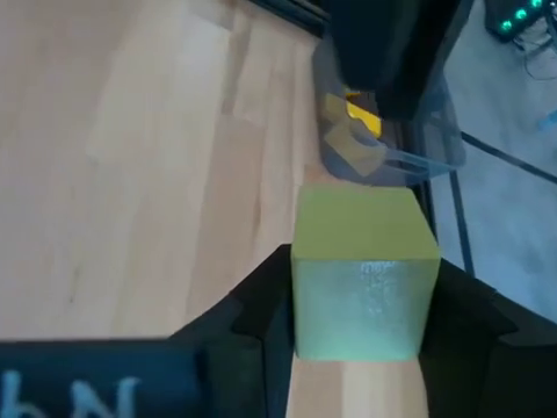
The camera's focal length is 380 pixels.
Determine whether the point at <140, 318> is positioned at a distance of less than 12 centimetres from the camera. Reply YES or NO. NO
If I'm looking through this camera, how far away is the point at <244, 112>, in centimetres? approximately 37.8 centimetres
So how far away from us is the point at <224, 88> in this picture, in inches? approximately 14.8 inches
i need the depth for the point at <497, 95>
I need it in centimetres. approximately 251.1 centimetres
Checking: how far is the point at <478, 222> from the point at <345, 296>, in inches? approximately 82.4 inches
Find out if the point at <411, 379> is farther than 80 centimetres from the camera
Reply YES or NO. NO
